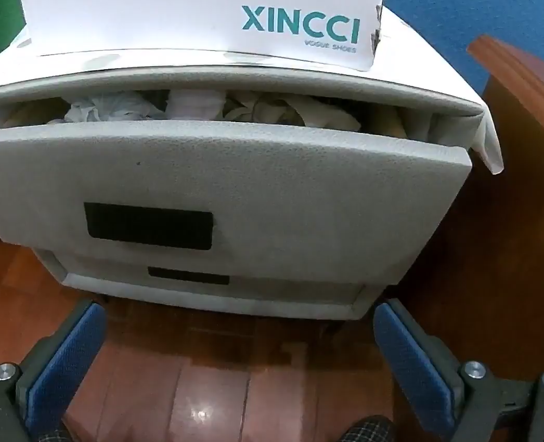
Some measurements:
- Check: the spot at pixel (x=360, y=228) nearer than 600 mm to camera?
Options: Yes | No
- Yes
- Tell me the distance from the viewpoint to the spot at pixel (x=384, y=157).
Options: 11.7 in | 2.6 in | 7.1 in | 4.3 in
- 7.1 in
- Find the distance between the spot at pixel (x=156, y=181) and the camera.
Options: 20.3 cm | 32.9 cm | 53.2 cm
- 20.3 cm
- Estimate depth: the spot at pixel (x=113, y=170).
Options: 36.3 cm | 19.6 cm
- 19.6 cm
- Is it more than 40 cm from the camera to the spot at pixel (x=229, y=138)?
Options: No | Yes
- No
